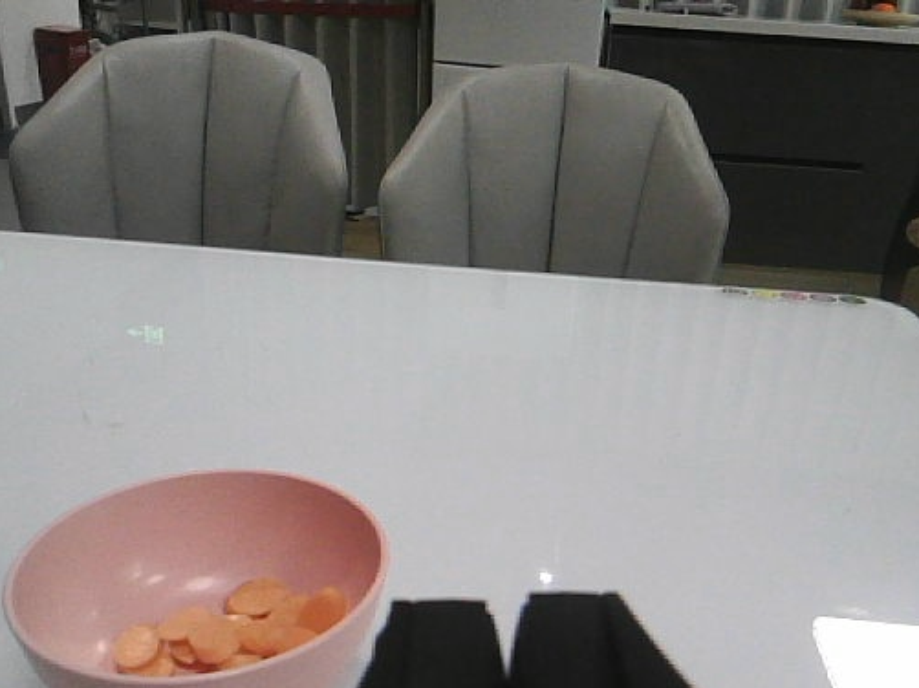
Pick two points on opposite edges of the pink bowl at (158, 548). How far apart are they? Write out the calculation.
Actual size: about 12.0 cm
Edges: (4, 607), (374, 607)
Size in pixels = 374 - 4 = 370 px
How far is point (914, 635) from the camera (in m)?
0.415
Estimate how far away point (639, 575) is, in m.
0.444
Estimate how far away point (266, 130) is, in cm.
133.7
